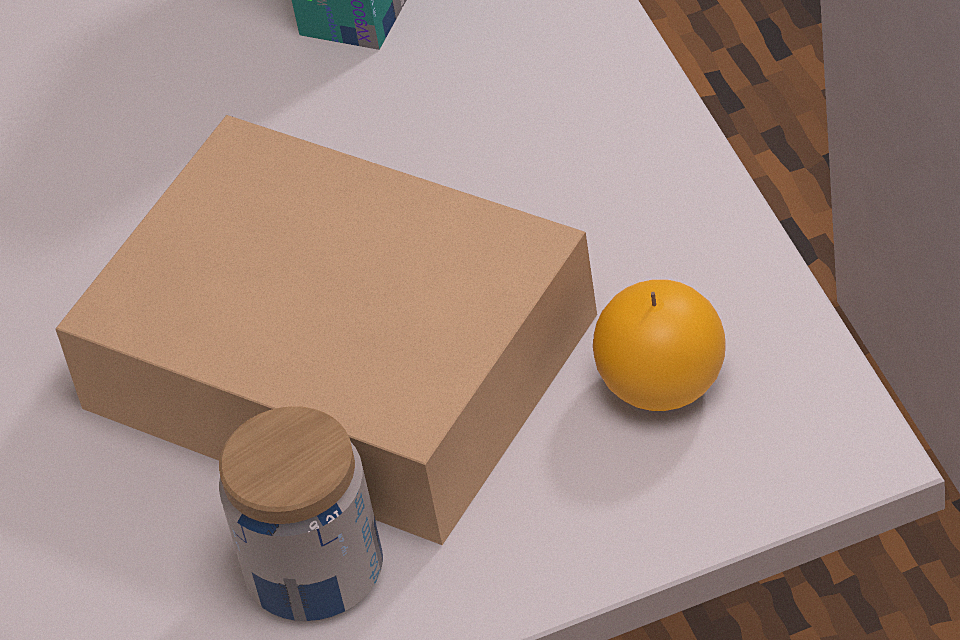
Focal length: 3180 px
Relative to the camera, the box at pixel (334, 315) sits at a depth of 1.89 m.
Relative to the camera, the jar at pixel (299, 513) sits at a depth of 1.76 m.
Relative to the camera, the spot at (449, 488) sits at a depth of 1.85 m.
Relative to the camera, the spot at (42, 407) sits at a depth of 1.97 m.
Relative to the camera, the spot at (131, 297) sits at a depth of 1.92 m.
Relative to the camera, the spot at (811, 115) sits at a depth of 3.34 m.
The spot at (418, 315) appears at a camera distance of 1.88 m.
